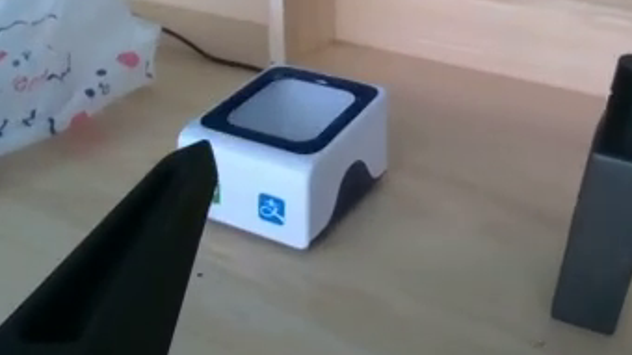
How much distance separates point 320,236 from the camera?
14.63 inches

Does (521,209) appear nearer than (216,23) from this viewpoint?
Yes

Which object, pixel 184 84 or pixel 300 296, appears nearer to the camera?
pixel 300 296

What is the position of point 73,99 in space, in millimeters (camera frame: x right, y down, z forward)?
(-168, -55, 458)

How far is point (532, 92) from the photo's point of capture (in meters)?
0.544

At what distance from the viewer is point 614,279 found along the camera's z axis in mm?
274

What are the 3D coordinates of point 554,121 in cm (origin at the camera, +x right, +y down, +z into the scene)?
(20.7, -4.8, 50.0)

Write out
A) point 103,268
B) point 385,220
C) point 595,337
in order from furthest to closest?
point 385,220
point 595,337
point 103,268

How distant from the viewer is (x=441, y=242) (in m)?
0.367

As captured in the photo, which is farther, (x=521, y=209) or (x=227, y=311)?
(x=521, y=209)

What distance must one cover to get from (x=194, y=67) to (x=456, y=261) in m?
0.365

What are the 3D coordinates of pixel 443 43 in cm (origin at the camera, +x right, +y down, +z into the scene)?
(13.0, -13.6, 60.5)

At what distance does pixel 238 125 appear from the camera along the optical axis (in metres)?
0.379

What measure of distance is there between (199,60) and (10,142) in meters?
0.236

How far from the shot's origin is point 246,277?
0.341 metres

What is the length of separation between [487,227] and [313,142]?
127mm

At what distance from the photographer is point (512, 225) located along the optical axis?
0.379 metres

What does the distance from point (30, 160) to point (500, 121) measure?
36.0 centimetres

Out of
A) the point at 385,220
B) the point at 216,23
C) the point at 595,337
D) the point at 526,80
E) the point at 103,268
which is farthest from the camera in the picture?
the point at 216,23

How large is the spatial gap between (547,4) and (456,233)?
0.274m

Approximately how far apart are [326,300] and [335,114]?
0.392 feet

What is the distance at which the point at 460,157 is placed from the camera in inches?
17.92

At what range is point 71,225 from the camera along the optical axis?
38.6 cm
